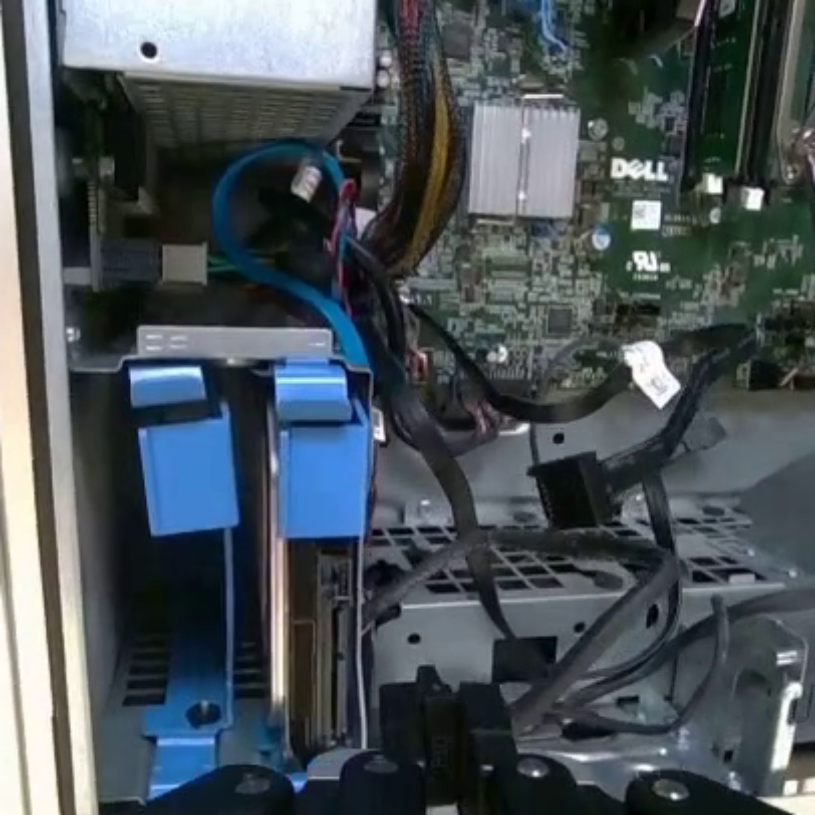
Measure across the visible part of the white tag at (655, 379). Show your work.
Real size ≈ 2.0 cm
Edge pixels: (636, 344), (668, 402)
Size in pixels = √((668 - 636)² + (402 - 344)²) = 66 px
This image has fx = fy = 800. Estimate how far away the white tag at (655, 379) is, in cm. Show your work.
Depth = focal length · real size / size in pixels = 800 · 2.0 / 66 = 24.2 cm
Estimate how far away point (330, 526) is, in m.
0.192
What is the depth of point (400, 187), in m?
0.246
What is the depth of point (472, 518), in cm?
25.0
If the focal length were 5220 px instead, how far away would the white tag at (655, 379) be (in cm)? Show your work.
Depth = focal length · real size / size in pixels = 5220 · 2.0 / 66 = 158.2 cm
